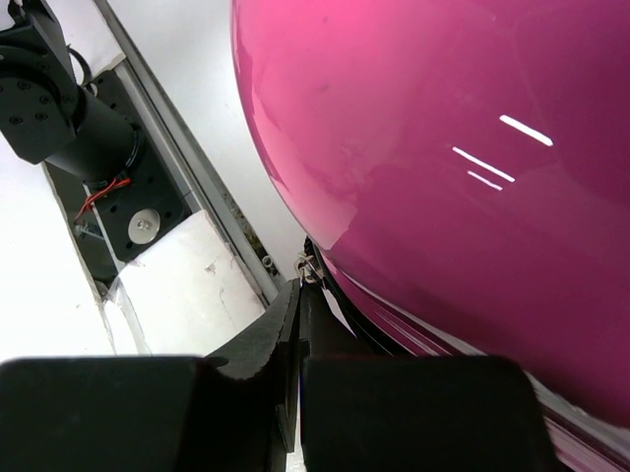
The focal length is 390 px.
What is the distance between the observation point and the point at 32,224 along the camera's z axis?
0.363 meters

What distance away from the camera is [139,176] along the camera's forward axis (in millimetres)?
329

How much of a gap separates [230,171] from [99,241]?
13.5cm

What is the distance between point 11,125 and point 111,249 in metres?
0.113

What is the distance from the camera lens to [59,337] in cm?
31.3

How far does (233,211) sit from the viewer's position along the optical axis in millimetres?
296

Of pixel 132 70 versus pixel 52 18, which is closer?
pixel 52 18

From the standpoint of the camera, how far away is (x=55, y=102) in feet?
0.798

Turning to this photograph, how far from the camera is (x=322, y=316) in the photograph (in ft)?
0.343

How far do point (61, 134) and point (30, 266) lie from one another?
156 millimetres

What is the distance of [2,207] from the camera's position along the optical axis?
1.265ft

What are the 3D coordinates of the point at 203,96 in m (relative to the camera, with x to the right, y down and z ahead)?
(-0.099, -0.123, 0.336)

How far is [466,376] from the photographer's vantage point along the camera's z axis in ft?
0.107

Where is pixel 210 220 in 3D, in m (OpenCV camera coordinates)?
(-0.081, -0.014, 0.295)

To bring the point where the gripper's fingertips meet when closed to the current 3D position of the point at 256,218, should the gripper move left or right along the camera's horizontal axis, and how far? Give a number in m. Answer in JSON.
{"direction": "left", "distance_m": 0.038}

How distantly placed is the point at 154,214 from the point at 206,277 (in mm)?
76

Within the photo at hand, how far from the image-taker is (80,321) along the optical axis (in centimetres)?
31.1

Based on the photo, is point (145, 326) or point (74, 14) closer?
point (145, 326)

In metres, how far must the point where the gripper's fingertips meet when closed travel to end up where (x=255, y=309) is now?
0.123

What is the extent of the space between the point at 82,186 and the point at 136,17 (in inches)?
7.49

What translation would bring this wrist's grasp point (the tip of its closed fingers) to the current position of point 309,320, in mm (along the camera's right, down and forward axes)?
(3, 2, -48)

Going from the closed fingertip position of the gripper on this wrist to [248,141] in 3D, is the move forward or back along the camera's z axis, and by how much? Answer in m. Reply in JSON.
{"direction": "forward", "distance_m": 0.157}

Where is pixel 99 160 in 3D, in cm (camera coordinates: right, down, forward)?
(-17.4, -6.3, 30.9)

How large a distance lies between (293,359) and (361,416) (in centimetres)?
6.4

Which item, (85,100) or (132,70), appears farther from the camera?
(132,70)
